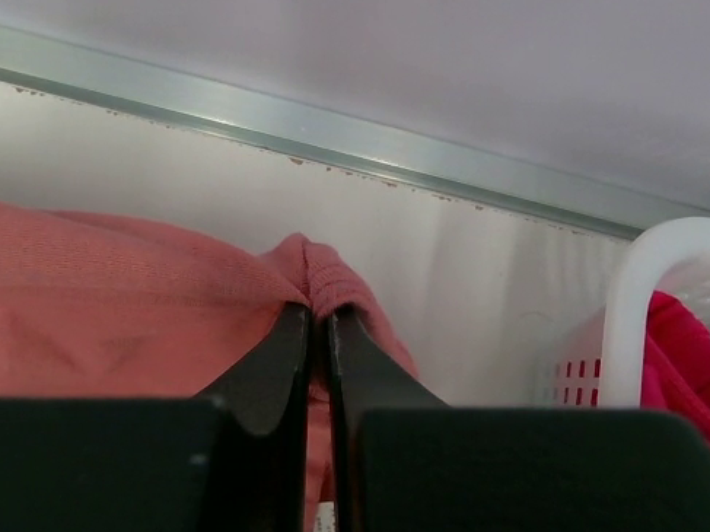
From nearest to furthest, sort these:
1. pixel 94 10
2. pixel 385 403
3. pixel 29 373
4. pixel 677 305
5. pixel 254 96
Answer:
pixel 385 403 < pixel 29 373 < pixel 677 305 < pixel 94 10 < pixel 254 96

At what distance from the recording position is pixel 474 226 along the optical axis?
0.947 ft

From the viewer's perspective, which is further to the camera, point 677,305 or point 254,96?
point 254,96

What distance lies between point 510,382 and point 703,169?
145 mm

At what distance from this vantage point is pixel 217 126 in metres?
0.270

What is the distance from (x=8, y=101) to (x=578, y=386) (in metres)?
0.269

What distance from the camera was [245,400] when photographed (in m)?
0.082

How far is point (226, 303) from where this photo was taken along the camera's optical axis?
0.148 m

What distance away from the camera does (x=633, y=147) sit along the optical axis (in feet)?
0.914

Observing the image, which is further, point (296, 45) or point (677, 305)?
point (296, 45)

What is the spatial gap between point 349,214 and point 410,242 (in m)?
0.033

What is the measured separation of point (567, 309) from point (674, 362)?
0.318 ft

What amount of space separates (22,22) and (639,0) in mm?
257

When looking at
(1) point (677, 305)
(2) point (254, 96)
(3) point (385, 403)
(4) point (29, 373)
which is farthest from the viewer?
(2) point (254, 96)

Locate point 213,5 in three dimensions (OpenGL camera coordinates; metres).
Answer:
(-0.056, 0.103, -0.218)

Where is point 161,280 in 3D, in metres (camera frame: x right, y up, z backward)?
(-0.051, -0.004, -0.148)

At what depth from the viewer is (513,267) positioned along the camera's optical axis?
0.290 meters

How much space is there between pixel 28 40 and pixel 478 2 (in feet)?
0.683

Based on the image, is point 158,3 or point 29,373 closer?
point 29,373

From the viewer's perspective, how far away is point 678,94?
0.228 meters

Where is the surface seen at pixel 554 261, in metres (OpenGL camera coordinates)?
(0.102, 0.003, -0.296)

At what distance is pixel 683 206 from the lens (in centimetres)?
32.7

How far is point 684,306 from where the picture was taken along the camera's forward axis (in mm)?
213
